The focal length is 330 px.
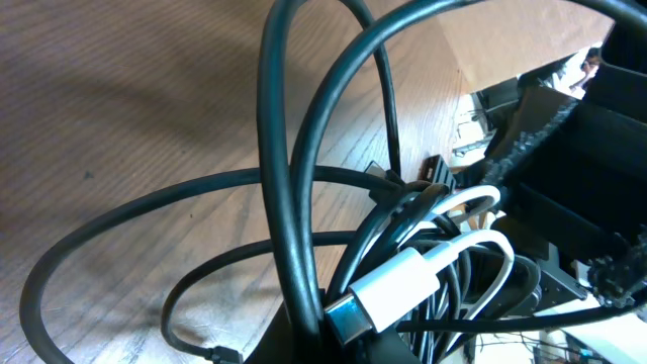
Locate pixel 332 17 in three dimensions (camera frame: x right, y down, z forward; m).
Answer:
(0.008, -0.205, 0.407)

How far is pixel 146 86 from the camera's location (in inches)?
8.71

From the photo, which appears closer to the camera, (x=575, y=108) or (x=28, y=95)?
(x=575, y=108)

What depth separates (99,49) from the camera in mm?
204

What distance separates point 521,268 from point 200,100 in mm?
293

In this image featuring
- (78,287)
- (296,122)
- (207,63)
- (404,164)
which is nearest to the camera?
(78,287)

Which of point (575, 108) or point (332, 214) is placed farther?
point (332, 214)

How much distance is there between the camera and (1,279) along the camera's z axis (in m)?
0.154

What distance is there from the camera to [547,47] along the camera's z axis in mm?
665

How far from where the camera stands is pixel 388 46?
50.6cm

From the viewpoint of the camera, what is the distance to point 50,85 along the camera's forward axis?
18.2cm

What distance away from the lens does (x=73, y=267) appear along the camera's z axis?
174 millimetres

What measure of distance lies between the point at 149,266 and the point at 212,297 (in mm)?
49

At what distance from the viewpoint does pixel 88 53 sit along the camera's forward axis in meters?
0.200

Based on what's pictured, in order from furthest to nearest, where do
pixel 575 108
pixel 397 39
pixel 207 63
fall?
pixel 397 39 → pixel 207 63 → pixel 575 108

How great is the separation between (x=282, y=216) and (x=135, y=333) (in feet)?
0.596

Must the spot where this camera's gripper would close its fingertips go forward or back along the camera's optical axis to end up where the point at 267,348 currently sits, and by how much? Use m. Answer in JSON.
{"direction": "back", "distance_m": 0.035}

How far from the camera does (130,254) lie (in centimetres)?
19.5

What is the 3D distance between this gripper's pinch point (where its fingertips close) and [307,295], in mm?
33

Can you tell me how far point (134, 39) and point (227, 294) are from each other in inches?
7.41

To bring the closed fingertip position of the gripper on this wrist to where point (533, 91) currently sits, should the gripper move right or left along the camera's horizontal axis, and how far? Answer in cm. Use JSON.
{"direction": "right", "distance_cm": 10.2}

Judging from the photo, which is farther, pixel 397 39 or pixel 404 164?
pixel 397 39

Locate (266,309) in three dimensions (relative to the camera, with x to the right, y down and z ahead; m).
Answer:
(-0.047, 0.100, 0.257)

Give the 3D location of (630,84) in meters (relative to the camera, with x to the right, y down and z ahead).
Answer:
(0.132, -0.043, 0.141)

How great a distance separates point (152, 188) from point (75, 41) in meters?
0.098

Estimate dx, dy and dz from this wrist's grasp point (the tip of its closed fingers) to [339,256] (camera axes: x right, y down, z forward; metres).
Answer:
(0.014, 0.040, 0.233)

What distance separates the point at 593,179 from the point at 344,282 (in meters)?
0.140
